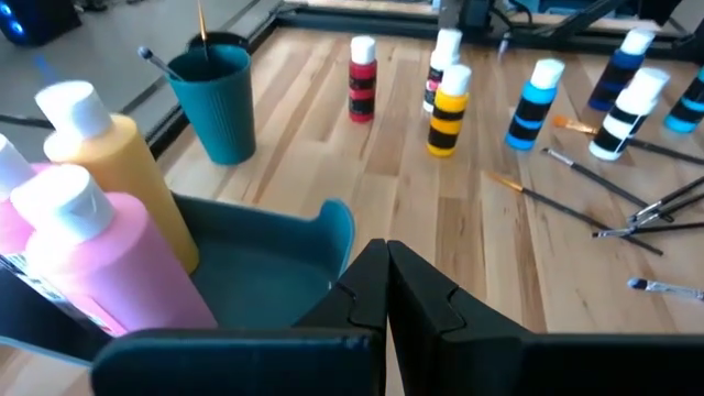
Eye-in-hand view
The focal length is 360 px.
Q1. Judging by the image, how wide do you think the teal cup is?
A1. 6.7 centimetres or so.

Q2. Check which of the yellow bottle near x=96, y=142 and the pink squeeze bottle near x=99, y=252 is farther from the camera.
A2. The yellow bottle is farther.

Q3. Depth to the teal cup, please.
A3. About 32.3 centimetres.

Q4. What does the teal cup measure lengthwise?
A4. It measures roughly 11.5 centimetres.

